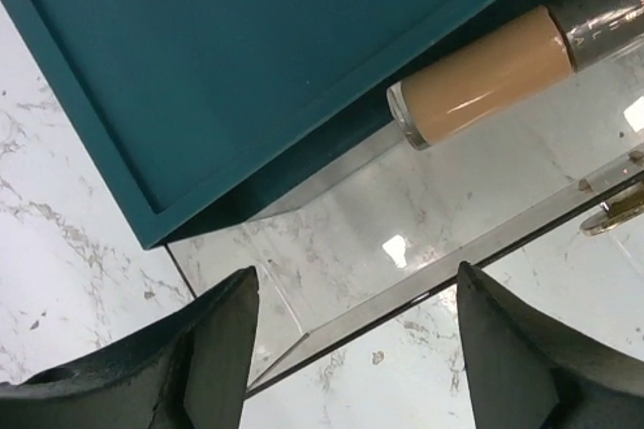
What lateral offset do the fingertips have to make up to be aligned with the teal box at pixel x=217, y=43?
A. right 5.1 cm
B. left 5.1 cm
B
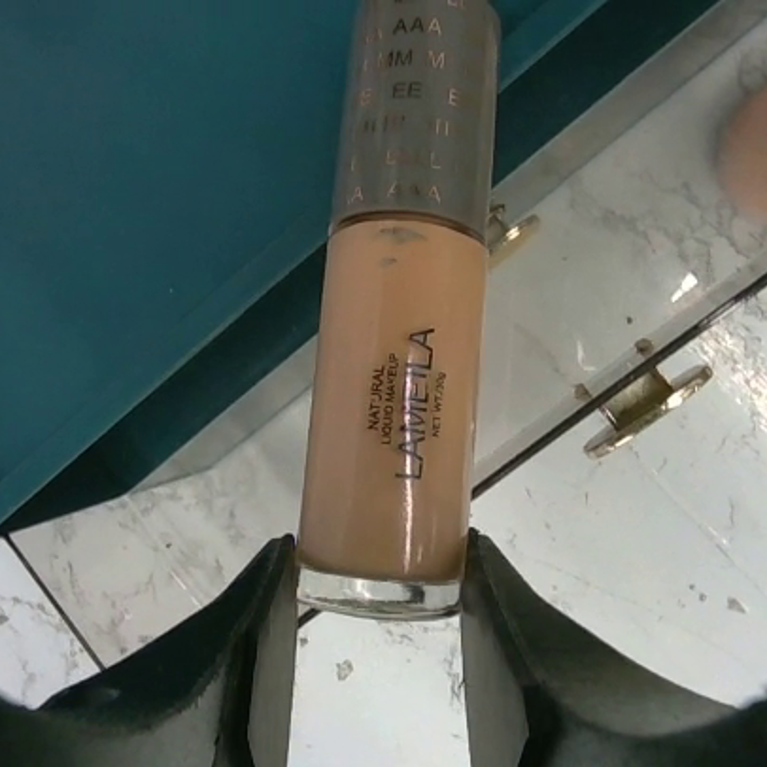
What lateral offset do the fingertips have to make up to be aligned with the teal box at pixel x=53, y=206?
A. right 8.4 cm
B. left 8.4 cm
B
